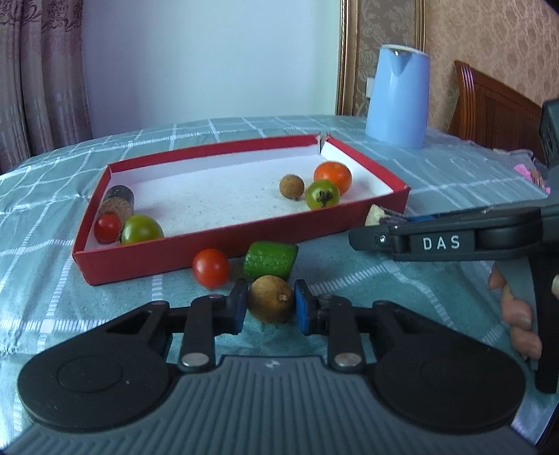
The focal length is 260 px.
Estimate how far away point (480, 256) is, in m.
0.092
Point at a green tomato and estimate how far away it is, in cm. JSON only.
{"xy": [323, 193], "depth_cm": 23.8}
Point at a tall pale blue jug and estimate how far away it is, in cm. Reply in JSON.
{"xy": [398, 108], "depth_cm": 48.1}
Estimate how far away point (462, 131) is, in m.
0.953
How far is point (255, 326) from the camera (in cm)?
14.7
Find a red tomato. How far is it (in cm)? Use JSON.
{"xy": [210, 264], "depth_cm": 16.6}
